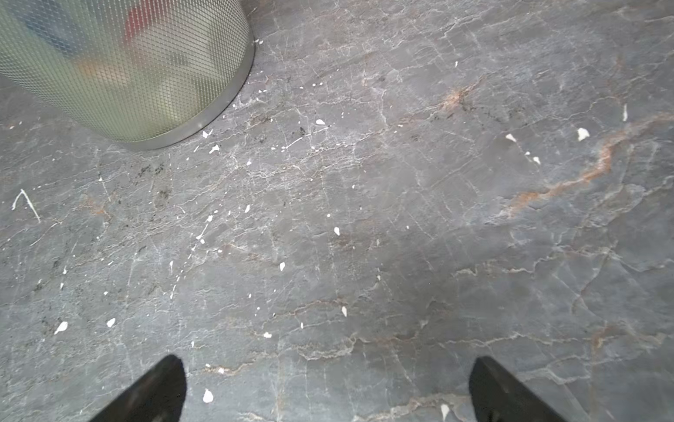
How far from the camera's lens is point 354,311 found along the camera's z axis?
0.209 meters

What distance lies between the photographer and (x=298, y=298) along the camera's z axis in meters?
0.220

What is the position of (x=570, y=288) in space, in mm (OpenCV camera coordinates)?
(145, 45, 187)

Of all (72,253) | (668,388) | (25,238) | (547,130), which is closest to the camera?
(668,388)

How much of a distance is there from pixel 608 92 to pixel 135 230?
0.417 metres

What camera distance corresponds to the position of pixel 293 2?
355 mm

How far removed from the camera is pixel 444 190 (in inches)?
8.93

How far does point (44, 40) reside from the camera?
0.190m

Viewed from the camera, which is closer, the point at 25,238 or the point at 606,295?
the point at 606,295

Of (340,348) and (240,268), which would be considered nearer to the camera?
(340,348)

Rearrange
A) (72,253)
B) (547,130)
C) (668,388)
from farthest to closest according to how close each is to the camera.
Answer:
(72,253), (547,130), (668,388)

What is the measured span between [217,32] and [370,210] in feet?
0.728

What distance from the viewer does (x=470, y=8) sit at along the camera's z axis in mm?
290

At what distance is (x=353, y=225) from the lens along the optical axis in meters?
0.232

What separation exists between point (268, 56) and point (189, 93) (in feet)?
0.336

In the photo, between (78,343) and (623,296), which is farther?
(78,343)

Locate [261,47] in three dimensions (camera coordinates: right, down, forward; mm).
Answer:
(-91, -181, 338)

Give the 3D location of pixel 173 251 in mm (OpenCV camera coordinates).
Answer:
(-146, 34, 258)

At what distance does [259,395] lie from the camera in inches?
7.93

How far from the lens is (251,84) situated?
317mm

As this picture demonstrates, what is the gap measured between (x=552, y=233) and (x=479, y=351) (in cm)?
8.9

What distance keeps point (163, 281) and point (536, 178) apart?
30.7 cm

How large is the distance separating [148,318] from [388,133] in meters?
0.249
